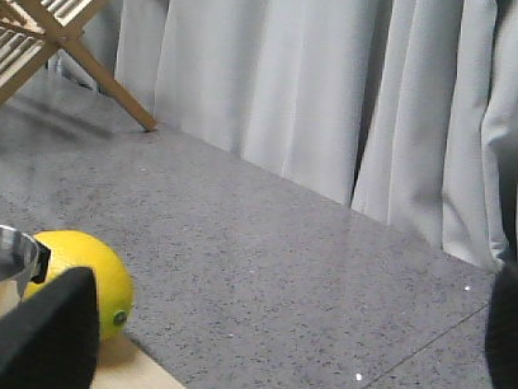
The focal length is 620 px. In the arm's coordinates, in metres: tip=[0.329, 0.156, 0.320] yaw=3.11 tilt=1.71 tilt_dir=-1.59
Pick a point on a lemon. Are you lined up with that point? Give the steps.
Lemon: at (73, 247)
Spot straight below the gripper: below the picture
Offset right in the picture ~ -0.123 m
Offset up in the picture ~ 0.237 m
Picture right, in the arm's axes = (cos(yaw), sin(yaw)) = (cos(3.11), sin(3.11)) = (-1.000, 0.032)
Picture up, in the arm's axes = (-sin(yaw), cos(yaw)) = (-0.032, -1.000)
Move = offset right * picture right + offset up * picture up = -0.123 * (-1.000, 0.032) + 0.237 * (-0.032, -1.000) = (0.115, -0.241) m
Target = tip + move = (0.329, 0.156) + (0.115, -0.241) = (0.444, -0.085) m
Length of the move = sqrt(0.115**2 + (-0.241)**2) = 0.267 m
Lined up (within 0.02 m)? 0.267 >= 0.02, so no
